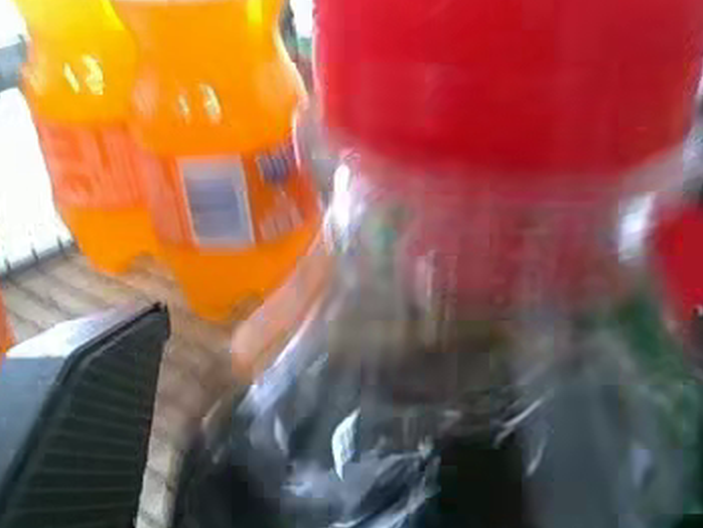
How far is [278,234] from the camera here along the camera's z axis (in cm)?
27.6

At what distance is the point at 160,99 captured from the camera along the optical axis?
25.4cm

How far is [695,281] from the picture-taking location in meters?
0.167

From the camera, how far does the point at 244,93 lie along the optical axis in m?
0.253

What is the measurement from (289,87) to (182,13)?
1.70 inches

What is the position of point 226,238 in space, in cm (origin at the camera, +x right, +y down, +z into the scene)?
(-4.2, -0.8, 26.8)

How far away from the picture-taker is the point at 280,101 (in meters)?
0.262

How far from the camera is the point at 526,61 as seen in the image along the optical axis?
0.056 m

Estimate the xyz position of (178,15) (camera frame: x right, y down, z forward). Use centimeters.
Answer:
(-5.2, -7.4, 24.0)

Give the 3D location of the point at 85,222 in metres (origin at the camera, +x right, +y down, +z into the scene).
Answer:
(-0.104, -0.016, 0.314)

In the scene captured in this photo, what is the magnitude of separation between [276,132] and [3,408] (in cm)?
20.4

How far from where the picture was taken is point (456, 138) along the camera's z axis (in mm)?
60

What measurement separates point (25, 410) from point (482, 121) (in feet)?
0.144

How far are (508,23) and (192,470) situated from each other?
50mm

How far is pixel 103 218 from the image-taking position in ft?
1.019

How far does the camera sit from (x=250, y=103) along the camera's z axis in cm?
25.5
